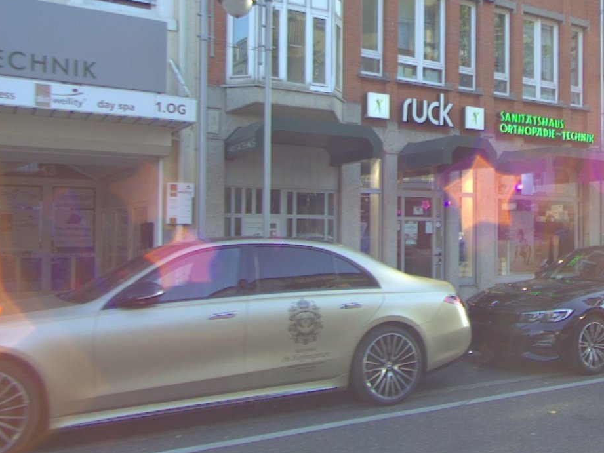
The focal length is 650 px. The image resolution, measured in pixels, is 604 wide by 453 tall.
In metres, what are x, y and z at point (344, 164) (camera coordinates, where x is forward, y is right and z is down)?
(10.73, 0.72, -0.98)

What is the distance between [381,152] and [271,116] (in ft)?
9.64

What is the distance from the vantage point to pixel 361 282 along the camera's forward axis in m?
5.89

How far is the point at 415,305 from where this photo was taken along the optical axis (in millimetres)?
6037

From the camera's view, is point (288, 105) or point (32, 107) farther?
point (288, 105)

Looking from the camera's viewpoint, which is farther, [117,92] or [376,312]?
[117,92]

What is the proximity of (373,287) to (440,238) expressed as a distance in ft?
20.5

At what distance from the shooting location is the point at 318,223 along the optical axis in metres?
11.5

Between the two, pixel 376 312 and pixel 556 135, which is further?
pixel 556 135

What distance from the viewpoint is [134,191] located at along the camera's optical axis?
10853 mm

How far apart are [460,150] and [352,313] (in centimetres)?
604

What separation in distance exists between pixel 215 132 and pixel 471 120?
487cm

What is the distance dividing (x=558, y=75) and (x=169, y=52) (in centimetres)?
802

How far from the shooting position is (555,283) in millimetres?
7216

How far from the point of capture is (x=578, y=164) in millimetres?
13119

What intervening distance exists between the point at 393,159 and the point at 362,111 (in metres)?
1.02

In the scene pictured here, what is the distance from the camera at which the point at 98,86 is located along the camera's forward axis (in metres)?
7.99

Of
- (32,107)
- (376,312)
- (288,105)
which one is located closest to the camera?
(376,312)

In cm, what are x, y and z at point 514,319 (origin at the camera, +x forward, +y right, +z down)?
(719, 243, 102)

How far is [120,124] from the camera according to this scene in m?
8.89

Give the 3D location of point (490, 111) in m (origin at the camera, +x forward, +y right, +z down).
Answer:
(12.13, 3.63, -2.15)

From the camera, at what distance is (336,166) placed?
424 inches

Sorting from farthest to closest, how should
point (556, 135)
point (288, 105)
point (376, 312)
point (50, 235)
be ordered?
1. point (50, 235)
2. point (556, 135)
3. point (288, 105)
4. point (376, 312)
